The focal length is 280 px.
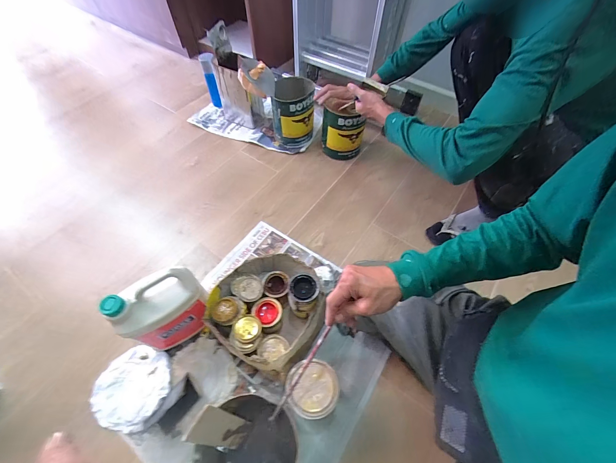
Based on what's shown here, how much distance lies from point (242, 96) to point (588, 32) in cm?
101.2

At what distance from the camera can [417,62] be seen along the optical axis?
0.890 metres

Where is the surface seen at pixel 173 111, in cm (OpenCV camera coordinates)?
(-62.4, -55.4, 128.3)

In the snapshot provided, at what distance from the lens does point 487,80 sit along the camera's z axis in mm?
866

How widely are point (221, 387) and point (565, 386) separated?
0.644 metres

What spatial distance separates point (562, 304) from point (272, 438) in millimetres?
618

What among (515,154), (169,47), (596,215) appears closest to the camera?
(596,215)

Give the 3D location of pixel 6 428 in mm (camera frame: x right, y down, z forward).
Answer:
(-669, 437, 614)

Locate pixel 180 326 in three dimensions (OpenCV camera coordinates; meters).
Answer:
(-0.300, 0.222, 0.652)

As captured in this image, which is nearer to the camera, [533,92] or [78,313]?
[533,92]

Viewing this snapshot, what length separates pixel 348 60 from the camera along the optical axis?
1.117 m

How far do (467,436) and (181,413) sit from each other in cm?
57.4

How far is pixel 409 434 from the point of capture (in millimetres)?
626

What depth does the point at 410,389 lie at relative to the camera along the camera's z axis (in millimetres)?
669

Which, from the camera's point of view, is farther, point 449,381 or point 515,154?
point 515,154

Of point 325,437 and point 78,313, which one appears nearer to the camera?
point 325,437

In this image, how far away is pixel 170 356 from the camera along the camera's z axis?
2.291 ft

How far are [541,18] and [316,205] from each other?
0.686 metres

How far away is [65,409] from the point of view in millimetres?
664

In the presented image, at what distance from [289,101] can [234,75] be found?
251 mm

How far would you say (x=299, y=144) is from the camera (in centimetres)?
113.2

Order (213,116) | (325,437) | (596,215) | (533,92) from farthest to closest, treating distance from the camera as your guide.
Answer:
1. (213,116)
2. (325,437)
3. (533,92)
4. (596,215)

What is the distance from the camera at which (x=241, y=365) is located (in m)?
0.694
